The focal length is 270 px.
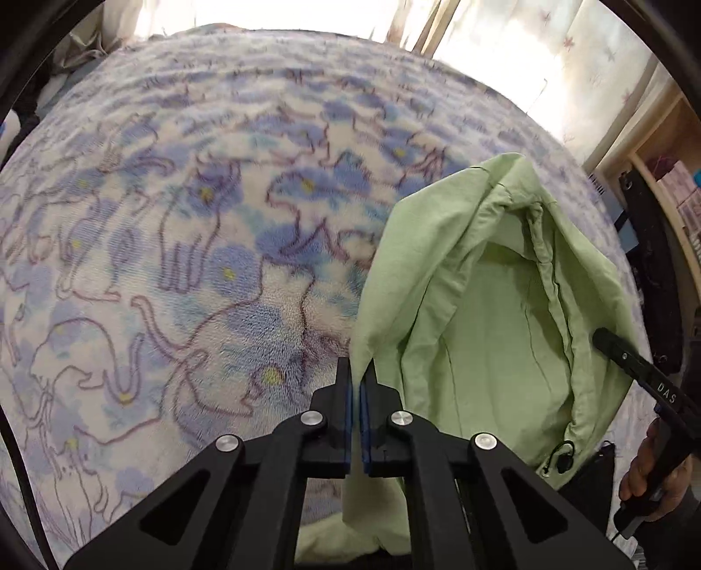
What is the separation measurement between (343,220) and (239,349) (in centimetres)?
12.3

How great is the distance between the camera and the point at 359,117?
0.27 meters

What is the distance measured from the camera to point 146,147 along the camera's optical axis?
191 millimetres

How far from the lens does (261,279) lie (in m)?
0.18

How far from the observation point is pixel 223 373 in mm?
152

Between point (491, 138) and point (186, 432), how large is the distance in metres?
0.57

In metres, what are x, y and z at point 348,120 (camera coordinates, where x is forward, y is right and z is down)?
(0.258, 0.000, -0.200)

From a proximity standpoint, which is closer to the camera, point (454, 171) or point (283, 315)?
point (283, 315)

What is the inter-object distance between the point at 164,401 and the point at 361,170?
0.803 feet

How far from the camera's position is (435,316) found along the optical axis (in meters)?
0.15

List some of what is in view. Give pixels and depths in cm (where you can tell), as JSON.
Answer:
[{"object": "blanket", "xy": [175, 246], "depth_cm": 17.1}, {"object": "black cord toggle", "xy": [563, 458]}, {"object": "garment", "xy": [495, 316], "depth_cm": 19.0}]

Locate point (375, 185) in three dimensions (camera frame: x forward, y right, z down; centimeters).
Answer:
(22.8, 2.3, -10.0)

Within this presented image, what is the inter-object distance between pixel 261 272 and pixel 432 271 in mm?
114

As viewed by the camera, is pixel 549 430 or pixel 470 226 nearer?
pixel 470 226

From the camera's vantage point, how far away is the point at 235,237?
0.18 meters

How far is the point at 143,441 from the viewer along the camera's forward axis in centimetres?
12.0

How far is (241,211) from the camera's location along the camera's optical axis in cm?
19.2

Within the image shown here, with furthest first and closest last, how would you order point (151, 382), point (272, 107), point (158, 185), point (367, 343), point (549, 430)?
point (272, 107)
point (158, 185)
point (549, 430)
point (151, 382)
point (367, 343)
